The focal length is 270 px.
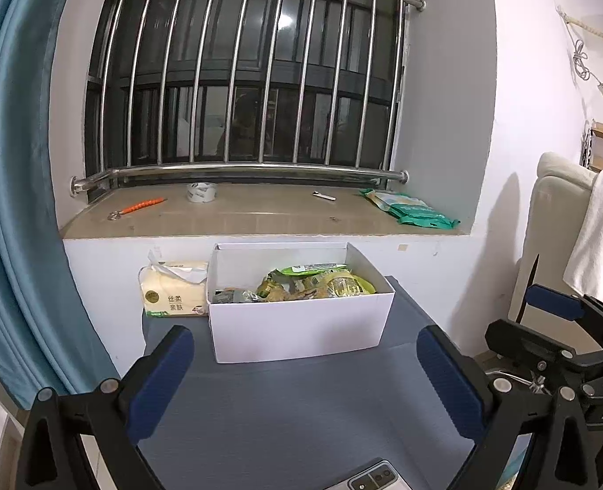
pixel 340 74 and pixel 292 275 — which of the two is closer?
pixel 292 275

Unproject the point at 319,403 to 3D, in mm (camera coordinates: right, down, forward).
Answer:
(24, 223, 335)

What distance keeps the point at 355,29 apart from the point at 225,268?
1.046 metres

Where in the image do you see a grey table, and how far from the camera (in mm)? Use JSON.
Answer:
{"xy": [312, 419], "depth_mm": 309}

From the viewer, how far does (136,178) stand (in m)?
0.933

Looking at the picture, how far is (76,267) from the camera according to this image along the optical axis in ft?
1.615

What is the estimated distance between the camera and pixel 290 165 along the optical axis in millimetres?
960

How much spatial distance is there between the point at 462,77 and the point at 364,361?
92.7cm

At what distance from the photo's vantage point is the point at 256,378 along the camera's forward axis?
36.8cm

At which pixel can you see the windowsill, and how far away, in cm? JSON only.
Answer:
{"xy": [268, 216], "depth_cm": 70.1}

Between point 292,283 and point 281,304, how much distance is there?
0.504 ft

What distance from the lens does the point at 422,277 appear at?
29.87 inches

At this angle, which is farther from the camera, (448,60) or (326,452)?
(448,60)

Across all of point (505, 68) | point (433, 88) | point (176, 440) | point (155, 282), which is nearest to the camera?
point (176, 440)

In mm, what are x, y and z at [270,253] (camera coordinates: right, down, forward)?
(-63, 17, 548)

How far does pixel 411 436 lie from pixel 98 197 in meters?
1.108

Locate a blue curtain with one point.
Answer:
(8,207)

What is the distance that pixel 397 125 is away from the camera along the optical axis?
1.083m

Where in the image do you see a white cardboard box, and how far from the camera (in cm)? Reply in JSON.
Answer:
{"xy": [299, 327], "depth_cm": 38.5}

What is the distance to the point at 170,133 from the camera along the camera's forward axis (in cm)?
84.5

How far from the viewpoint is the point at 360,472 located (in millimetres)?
230

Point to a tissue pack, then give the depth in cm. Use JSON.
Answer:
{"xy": [173, 289], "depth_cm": 44.4}
